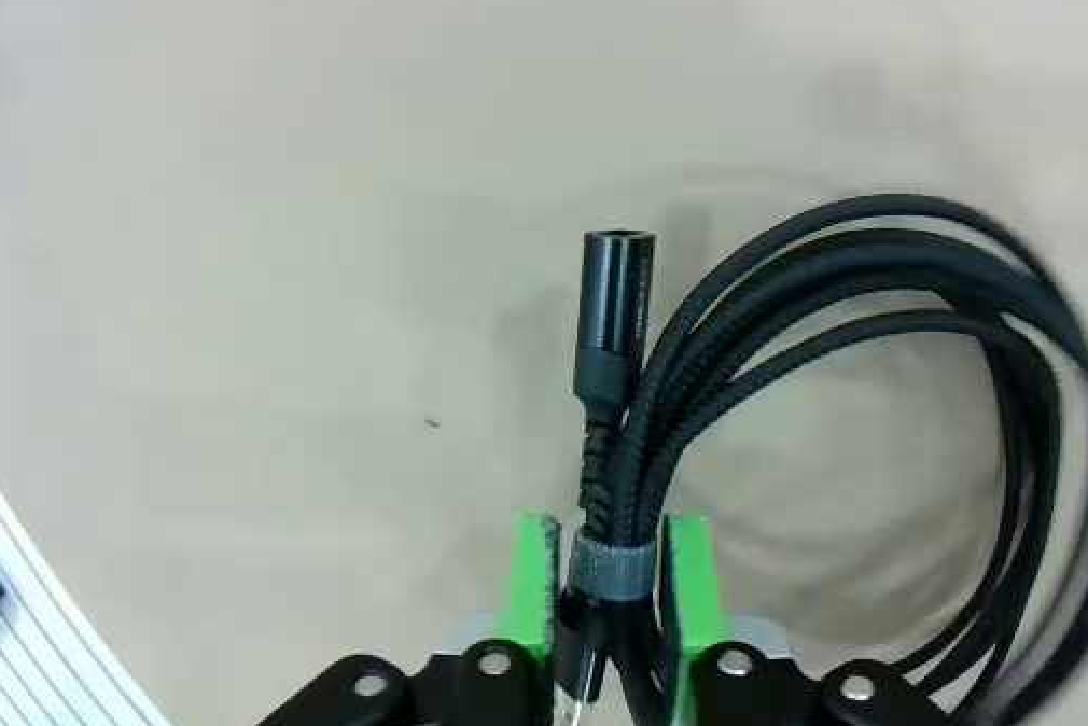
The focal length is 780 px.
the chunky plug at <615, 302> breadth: 1.2 cm
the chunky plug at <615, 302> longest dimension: 3.3 cm
